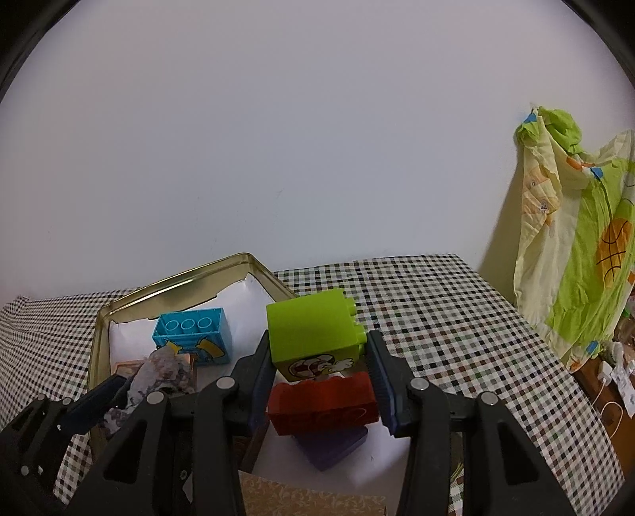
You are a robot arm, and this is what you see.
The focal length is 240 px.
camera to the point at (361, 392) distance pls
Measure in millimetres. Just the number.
117
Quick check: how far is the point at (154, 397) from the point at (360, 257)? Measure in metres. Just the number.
0.320
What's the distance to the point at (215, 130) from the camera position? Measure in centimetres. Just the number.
23.0
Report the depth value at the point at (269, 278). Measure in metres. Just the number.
0.241
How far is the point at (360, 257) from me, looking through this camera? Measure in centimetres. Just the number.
35.3
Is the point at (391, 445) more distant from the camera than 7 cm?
Yes.
